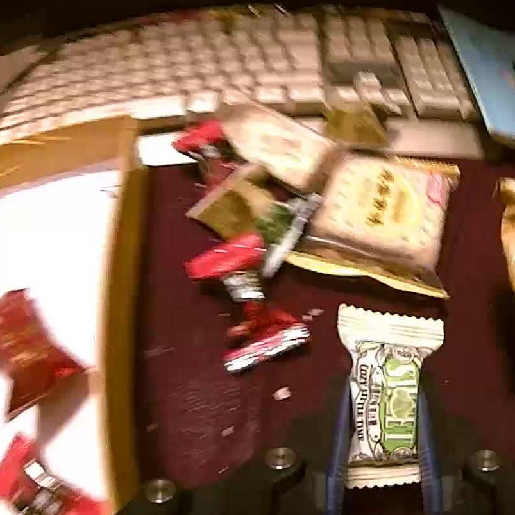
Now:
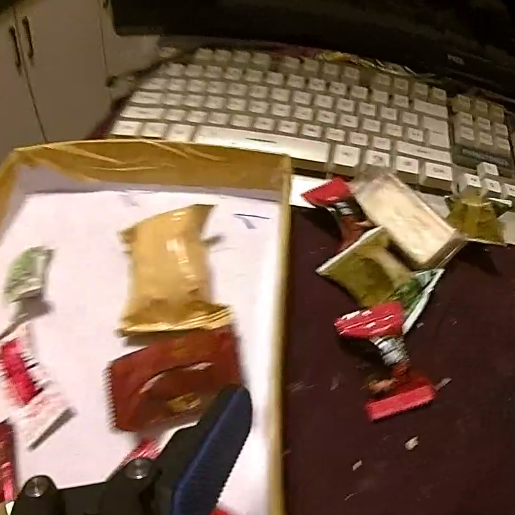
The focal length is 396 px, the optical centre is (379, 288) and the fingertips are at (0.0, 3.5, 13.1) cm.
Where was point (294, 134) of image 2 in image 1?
[149, 95]
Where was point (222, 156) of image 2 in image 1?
[71, 135]
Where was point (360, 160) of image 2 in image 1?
[218, 102]
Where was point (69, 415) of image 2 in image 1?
out of view
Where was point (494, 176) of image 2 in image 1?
[374, 84]
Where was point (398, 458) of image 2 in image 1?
[265, 414]
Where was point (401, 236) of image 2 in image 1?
[275, 165]
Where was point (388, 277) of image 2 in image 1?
[250, 210]
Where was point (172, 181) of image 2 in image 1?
[39, 173]
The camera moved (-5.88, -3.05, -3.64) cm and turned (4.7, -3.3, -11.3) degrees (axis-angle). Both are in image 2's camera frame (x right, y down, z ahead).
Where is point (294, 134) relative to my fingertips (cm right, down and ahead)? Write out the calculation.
In image 1: (149, 95)
Lens distortion: too large to triangulate
Depth by eye ≈ 28.2 cm
Right of the camera ≈ -6.5 cm
Down from the camera ≈ -11.8 cm
Offset = (right, down, depth) − fingertips = (-6.5, -11.8, 28.2) − (0.0, 3.5, 13.1) = (-6.5, -15.3, 15.1) cm
Would the fingertips close on that exact spot? no
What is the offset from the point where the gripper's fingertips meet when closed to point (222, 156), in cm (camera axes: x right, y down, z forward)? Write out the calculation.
In image 1: (71, 135)
Lens distortion: too large to triangulate
Depth by eye ≈ 23.9 cm
Right of the camera ≈ -10.5 cm
Down from the camera ≈ -8.7 cm
Offset = (right, down, depth) − fingertips = (-10.5, -8.7, 23.9) − (0.0, 3.5, 13.1) = (-10.5, -12.2, 10.8) cm
Would the fingertips close on that exact spot? no
